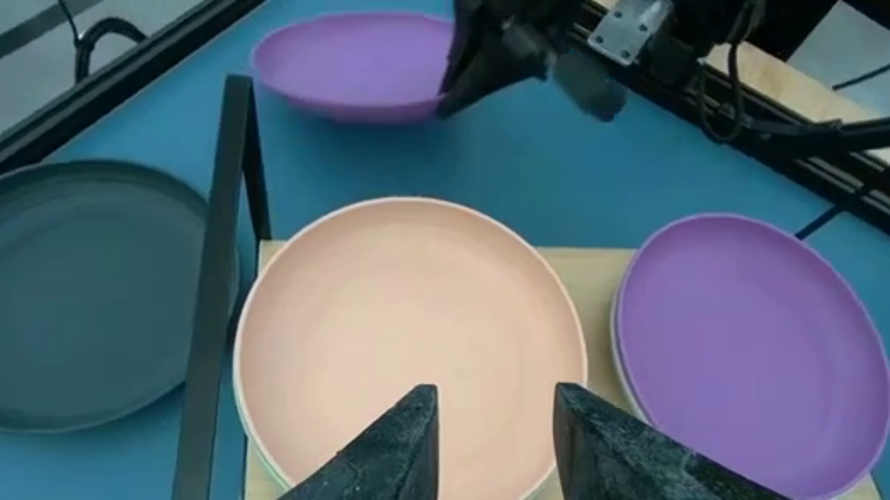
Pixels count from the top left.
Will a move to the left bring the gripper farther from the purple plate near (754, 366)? yes
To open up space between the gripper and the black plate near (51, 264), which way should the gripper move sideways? right
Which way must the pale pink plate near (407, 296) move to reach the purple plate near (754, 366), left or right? right
